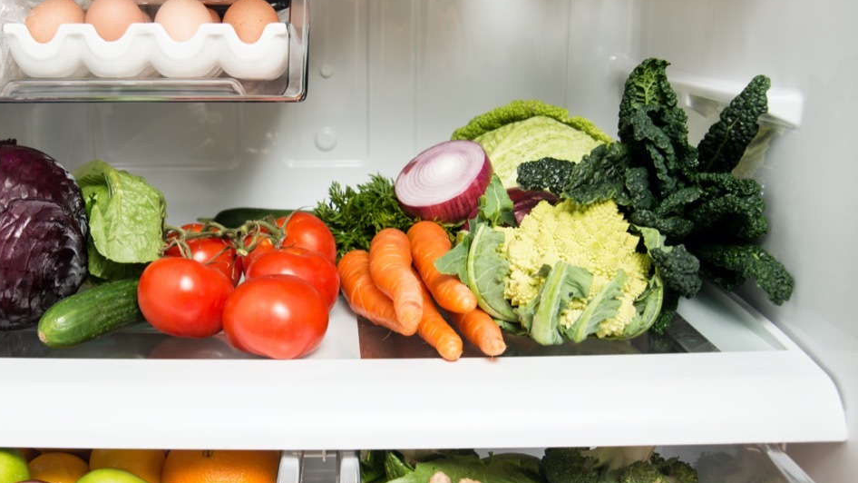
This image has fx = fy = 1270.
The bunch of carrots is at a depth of 33.5 inches.
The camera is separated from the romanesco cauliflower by 33.0 inches.
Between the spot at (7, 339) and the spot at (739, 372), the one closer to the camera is the spot at (739, 372).
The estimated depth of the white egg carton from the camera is 33.8 inches.
